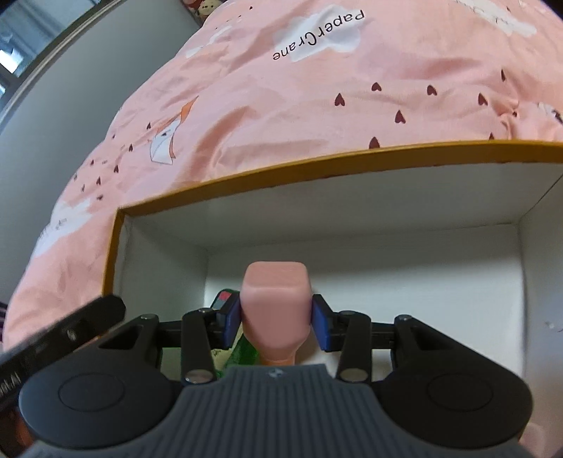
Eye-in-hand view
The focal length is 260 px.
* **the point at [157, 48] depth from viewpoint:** 1218 mm.
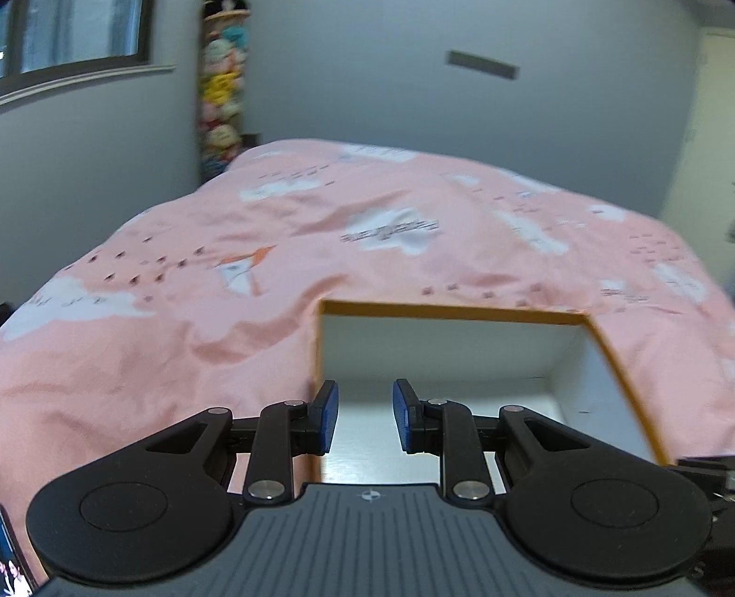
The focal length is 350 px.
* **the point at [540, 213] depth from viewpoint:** 870 mm.
